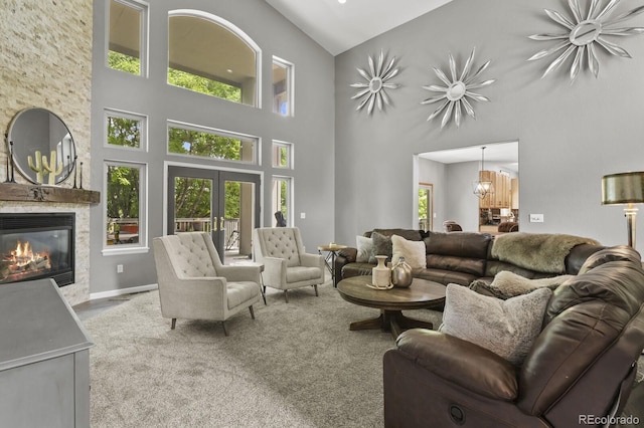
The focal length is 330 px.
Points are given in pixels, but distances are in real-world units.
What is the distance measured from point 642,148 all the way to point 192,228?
635 cm

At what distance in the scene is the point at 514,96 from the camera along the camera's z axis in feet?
16.1

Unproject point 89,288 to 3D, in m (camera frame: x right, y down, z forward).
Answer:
(-3.10, 1.00, 4.36)

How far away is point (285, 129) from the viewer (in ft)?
22.1

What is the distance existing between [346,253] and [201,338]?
2.45 metres

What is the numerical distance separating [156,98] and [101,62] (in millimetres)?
785

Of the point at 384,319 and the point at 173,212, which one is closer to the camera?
the point at 384,319

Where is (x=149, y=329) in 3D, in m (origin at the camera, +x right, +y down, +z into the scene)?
(-1.71, 1.14, 3.25)

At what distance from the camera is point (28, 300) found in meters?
1.40

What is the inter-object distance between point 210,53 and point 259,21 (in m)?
1.23

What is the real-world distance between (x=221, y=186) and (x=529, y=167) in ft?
16.2

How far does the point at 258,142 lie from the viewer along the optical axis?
6359 mm

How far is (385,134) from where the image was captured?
664cm

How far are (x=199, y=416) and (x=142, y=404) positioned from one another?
0.40m

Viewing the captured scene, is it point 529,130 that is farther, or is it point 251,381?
point 529,130

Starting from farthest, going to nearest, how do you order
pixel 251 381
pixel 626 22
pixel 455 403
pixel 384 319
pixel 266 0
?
1. pixel 266 0
2. pixel 626 22
3. pixel 384 319
4. pixel 251 381
5. pixel 455 403

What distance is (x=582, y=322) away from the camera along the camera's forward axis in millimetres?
1062

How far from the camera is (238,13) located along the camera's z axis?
6.04 meters

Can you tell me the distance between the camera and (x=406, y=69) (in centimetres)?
626

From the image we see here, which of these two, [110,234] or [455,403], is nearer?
[455,403]

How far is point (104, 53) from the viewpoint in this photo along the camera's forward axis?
4.48 m

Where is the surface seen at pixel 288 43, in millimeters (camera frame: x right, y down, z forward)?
(-703, -3555, 6832)

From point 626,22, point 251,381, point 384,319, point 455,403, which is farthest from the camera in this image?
point 626,22
